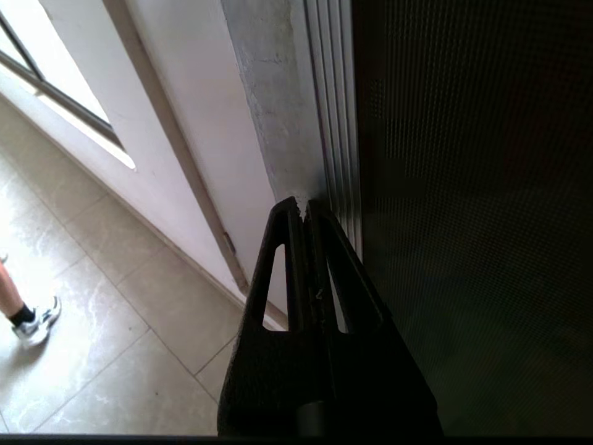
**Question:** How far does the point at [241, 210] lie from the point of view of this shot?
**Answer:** 37.8 inches

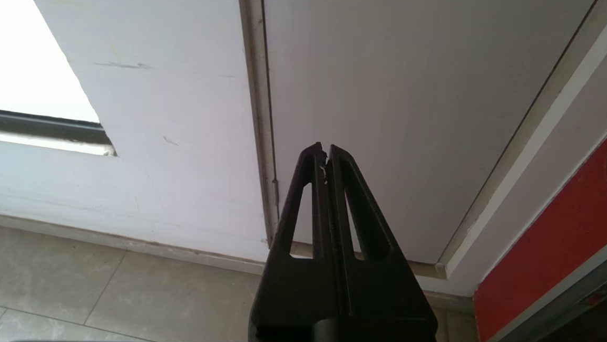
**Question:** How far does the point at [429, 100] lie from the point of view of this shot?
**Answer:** 25.9 inches

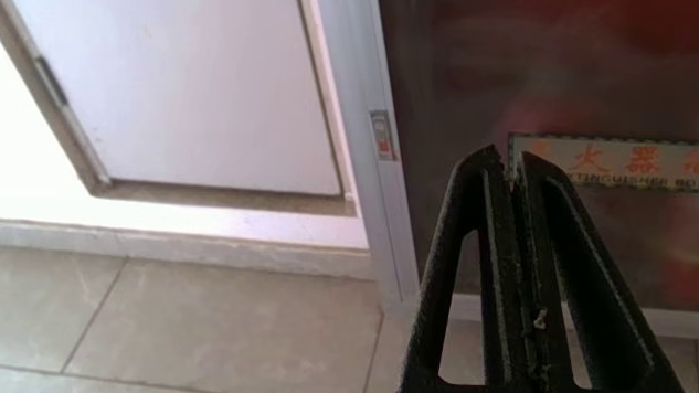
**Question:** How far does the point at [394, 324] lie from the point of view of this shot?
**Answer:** 55.6 inches

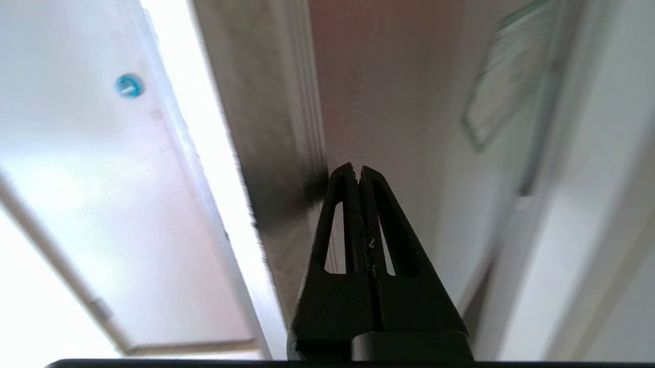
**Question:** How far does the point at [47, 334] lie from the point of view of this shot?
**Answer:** 48.0 inches

